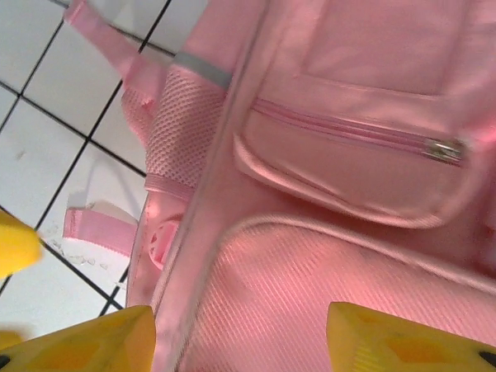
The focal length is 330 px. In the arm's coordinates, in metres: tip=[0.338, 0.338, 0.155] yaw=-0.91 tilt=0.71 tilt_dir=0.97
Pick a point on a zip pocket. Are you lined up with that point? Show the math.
Zip pocket: pixel (356, 140)
Spot straight below the gripper: (271, 301)
Gap right in the picture ≈ 0.044 m
Gap up in the picture ≈ 0.075 m
Picture right, in the arm's axes = (cos(yaw), sin(yaw)) = (cos(-0.91), sin(-0.91)) = (0.614, -0.790)
Picture up, in the arm's axes = (-sin(yaw), cos(yaw)) = (0.790, 0.614)
Move = gap right · picture right + gap up · picture up = 0.044 · (0.614, -0.790) + 0.075 · (0.790, 0.614) = (0.086, 0.011) m
Target = tip + move = (0.338, 0.338) + (0.086, 0.011) = (0.424, 0.349) m
Length of the move = √(0.086² + 0.011²) = 0.087 m
Lined up (within 0.02 m)? 0.087 ≥ 0.02, so no
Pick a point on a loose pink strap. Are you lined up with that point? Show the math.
Loose pink strap: pixel (100, 227)
Spot straight below the gripper: (271, 301)
Gap right in the picture ≈ -0.155 m
Gap up in the picture ≈ 0.051 m
Picture right, in the arm's axes = (cos(yaw), sin(yaw)) = (cos(-0.91), sin(-0.91)) = (0.614, -0.790)
Picture up, in the arm's axes = (-sin(yaw), cos(yaw)) = (0.790, 0.614)
Move = gap right · picture right + gap up · picture up = -0.155 · (0.614, -0.790) + 0.051 · (0.790, 0.614) = (-0.055, 0.154) m
Target = tip + move = (0.338, 0.338) + (-0.055, 0.154) = (0.283, 0.492) m
Length of the move = √((-0.055)² + 0.154²) = 0.164 m
Lined up (within 0.02 m)? 0.164 ≥ 0.02, so no
